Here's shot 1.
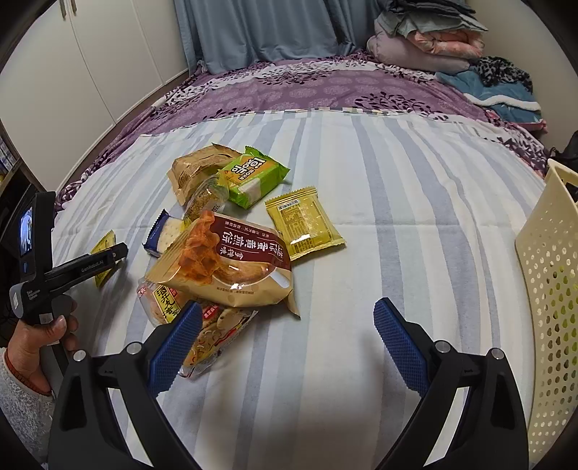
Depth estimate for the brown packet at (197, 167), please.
Roughly 9.6 in from the viewpoint.
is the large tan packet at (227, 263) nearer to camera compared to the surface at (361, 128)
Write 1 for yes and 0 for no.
1
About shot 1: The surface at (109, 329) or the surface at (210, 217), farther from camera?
The surface at (109, 329) is further away.
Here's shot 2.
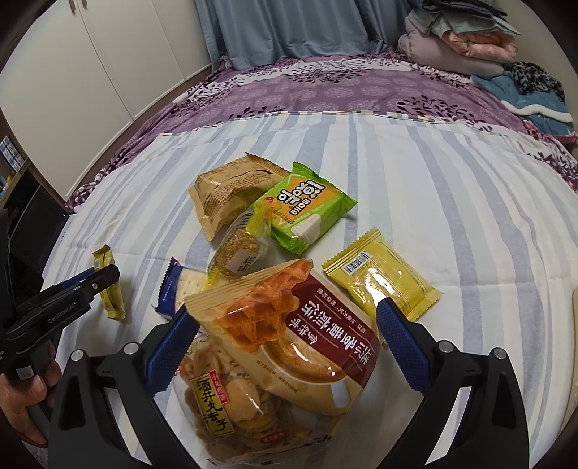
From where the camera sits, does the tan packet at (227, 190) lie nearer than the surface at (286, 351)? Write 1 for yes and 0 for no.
0
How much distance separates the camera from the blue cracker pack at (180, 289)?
Close to 6.5 in.
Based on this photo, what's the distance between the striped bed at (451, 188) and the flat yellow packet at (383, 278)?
That's roughly 5.7 in.
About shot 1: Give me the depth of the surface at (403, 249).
Roughly 6.9 in from the viewpoint.
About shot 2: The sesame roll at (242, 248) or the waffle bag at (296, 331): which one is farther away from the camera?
The farther one is the sesame roll.
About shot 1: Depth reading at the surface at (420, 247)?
Roughly 6.8 in from the viewpoint.
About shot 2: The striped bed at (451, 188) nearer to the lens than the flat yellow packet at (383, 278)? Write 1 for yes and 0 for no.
0
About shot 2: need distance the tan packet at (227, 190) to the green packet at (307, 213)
Close to 3.0 in.
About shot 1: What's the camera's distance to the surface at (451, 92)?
Approximately 23.5 in.
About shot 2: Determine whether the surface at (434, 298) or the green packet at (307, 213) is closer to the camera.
That would be the surface at (434, 298).
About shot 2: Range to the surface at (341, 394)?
Maybe 3.2 in.
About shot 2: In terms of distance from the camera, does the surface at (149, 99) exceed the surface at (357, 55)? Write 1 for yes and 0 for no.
0
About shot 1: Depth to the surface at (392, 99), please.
Its depth is about 22.1 in.
